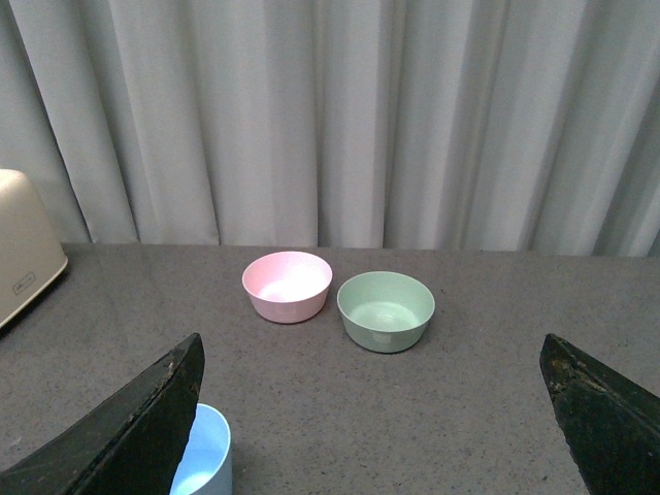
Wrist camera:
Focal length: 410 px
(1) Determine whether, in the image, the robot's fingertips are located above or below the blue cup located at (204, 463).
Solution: The robot's fingertips appear above the blue cup located at (204, 463) in the image.
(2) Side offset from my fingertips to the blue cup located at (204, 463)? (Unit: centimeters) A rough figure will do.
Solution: Maybe 12 centimeters to the left.
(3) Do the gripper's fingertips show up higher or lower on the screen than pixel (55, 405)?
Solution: The gripper's fingertips are higher in the picture.
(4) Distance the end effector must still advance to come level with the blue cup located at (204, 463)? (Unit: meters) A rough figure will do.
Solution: Estimated 0.14 meters.
